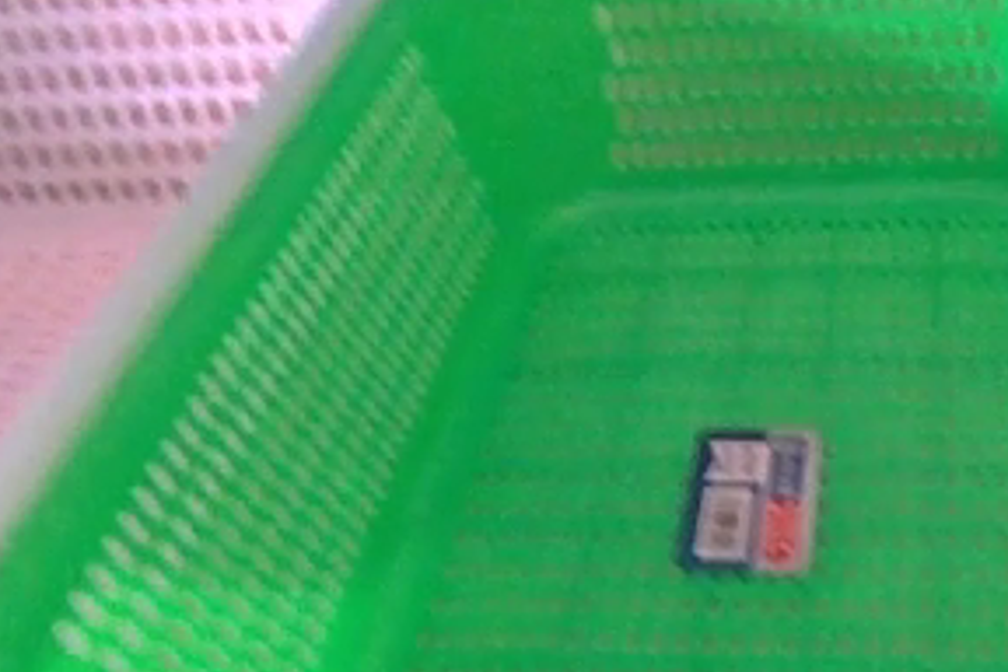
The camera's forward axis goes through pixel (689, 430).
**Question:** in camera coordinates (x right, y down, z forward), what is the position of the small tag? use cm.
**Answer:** (1.8, 1.4, 37.8)

